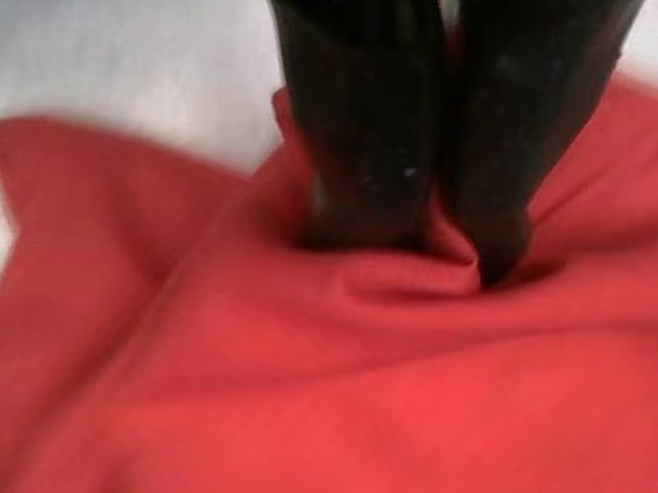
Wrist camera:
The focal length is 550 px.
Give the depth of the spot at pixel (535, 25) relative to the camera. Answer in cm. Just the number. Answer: 5.7
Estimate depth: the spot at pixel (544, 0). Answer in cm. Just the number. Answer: 5.5
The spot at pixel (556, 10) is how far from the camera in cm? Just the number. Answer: 5.5
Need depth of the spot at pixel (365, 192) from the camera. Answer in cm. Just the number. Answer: 6.4
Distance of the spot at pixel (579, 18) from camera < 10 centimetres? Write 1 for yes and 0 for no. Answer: 1
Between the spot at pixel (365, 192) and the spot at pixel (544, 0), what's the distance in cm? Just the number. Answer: 2.7
